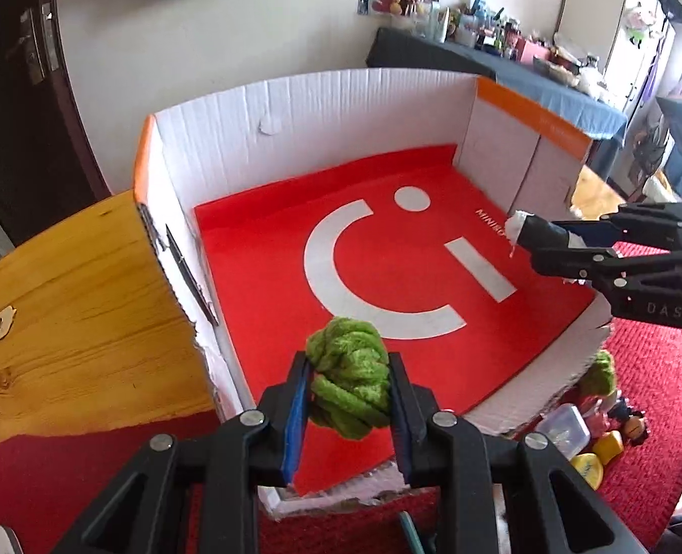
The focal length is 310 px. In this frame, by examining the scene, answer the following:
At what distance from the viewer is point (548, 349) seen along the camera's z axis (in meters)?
0.166

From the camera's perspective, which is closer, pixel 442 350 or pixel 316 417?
pixel 316 417

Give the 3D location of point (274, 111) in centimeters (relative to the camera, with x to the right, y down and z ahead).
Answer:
(-4.7, -11.6, 19.0)

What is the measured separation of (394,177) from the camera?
27.6 centimetres

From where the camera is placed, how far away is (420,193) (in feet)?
0.879

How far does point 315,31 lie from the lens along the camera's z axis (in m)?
0.929

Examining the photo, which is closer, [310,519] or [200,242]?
[310,519]

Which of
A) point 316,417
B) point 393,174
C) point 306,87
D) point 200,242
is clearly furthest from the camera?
point 393,174

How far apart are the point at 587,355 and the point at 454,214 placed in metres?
0.167

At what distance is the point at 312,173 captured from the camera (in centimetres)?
23.9

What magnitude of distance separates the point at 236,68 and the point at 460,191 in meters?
1.117

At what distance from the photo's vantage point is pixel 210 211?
21.4 centimetres

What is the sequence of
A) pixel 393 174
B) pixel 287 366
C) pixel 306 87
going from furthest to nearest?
pixel 393 174
pixel 306 87
pixel 287 366

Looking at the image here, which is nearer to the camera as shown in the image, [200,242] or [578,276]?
[578,276]

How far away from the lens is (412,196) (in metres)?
0.265

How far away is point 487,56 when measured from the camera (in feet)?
2.623

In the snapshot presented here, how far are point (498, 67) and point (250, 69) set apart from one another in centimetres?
89.4

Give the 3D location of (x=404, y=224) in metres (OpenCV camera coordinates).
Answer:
(0.051, -0.042, 0.244)

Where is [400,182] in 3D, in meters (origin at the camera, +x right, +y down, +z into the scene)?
(0.055, -0.088, 0.275)

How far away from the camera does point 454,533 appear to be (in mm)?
39

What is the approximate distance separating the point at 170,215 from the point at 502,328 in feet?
0.687

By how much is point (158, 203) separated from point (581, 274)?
21.6 cm

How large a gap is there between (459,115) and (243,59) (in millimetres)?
1074
